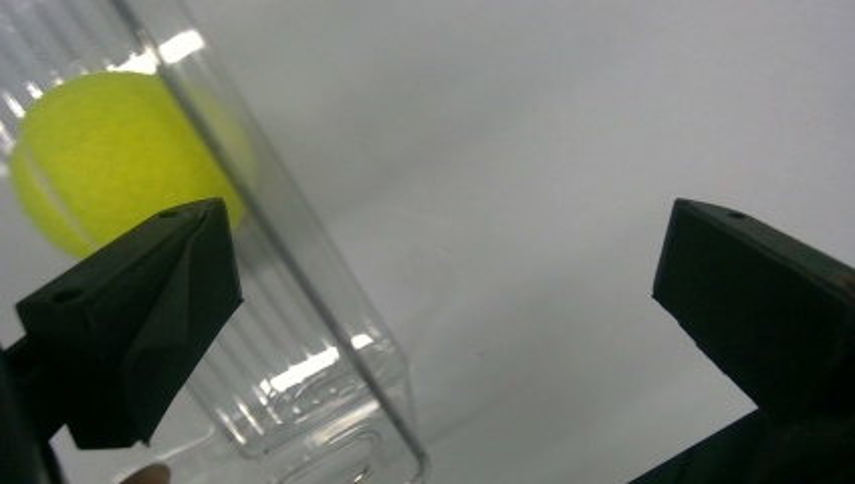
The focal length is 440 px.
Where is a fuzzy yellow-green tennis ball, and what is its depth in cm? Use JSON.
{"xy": [113, 162], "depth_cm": 12.2}
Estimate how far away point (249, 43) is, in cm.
17.9
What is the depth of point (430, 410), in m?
0.22
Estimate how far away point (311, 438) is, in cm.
21.5
